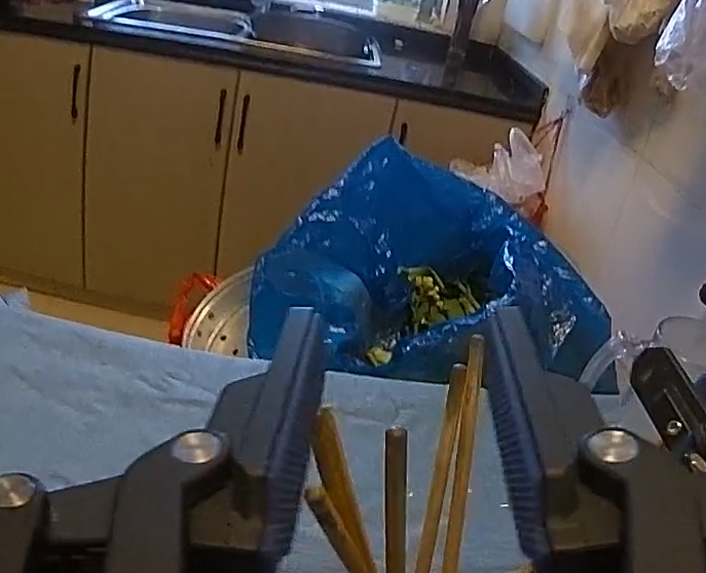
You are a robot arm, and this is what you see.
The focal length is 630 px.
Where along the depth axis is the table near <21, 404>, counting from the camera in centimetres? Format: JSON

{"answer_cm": 46}

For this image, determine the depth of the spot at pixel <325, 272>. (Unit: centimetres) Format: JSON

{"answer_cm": 80}

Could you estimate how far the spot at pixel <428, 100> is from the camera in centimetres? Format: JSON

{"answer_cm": 140}

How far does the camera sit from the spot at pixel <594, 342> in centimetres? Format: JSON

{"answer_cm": 79}

